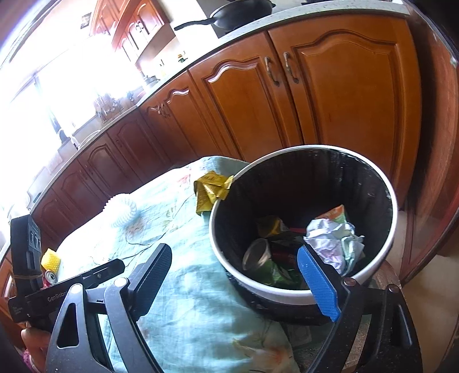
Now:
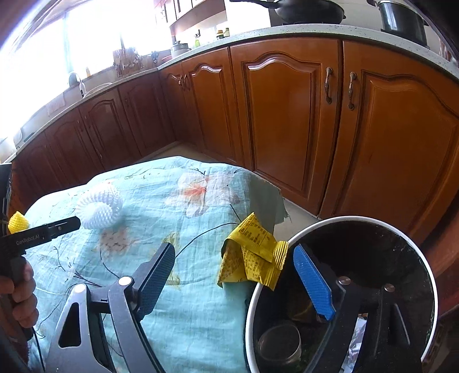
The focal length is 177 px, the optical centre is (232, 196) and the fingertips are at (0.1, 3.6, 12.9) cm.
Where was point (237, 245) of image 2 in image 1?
[202, 185]
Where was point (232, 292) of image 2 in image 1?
[208, 217]
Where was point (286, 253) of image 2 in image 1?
[232, 181]
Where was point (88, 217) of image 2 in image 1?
[114, 219]
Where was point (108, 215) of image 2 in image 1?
[127, 212]
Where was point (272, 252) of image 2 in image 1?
[223, 182]
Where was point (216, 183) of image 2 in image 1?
[196, 168]
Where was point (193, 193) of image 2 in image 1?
[182, 179]
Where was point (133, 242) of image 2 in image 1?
[147, 222]
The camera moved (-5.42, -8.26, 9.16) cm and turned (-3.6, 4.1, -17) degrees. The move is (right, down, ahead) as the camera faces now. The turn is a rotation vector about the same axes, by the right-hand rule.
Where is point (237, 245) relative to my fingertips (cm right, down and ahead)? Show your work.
Match in image 1: (202, 185)
Lens distortion: small
Without the rotation = (202, 185) rotated by (3.6, -4.1, 17) degrees = (195, 163)
Parallax in y = 163 - 245 = -82 px
Pixels from centre = 163 - 196 = -33 px
Depth = (focal length * move down - pixels from centre * move ahead) / parallax = (177 * (-8.26) - (-33) * 9.16) / (-82) = (-1462.02 - (-302.28)) / (-82) = -1159.74 / (-82) = 14.1 cm
Right of the camera = (x - centre x) * depth / focal length = (237 - 232) * 14.1 / 177 = 0.4 cm
Down from the camera = (y - centre y) * depth / focal length = (245 - 196) * 14.1 / 177 = 3.9 cm
Offset = (right, down, depth) - fingertips = (0.4, 3.9, 14.1) - (0.1, 3.6, 12.9) = (0.3, 0.3, 1.2) cm
Would closing now pinch that exact spot? maybe
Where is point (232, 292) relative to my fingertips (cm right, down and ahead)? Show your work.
Match in image 1: (208, 217)
Lens distortion: too large to triangulate
Estimated depth ≈ 14.0 cm
Right of the camera ≈ 0.0 cm
Down from the camera ≈ 8.5 cm
Offset = (right, down, depth) - fingertips = (0.0, 8.5, 14.0) - (0.1, 3.6, 12.9) = (-0.1, 4.9, 1.1) cm
Would closing now pinch that exact spot? no
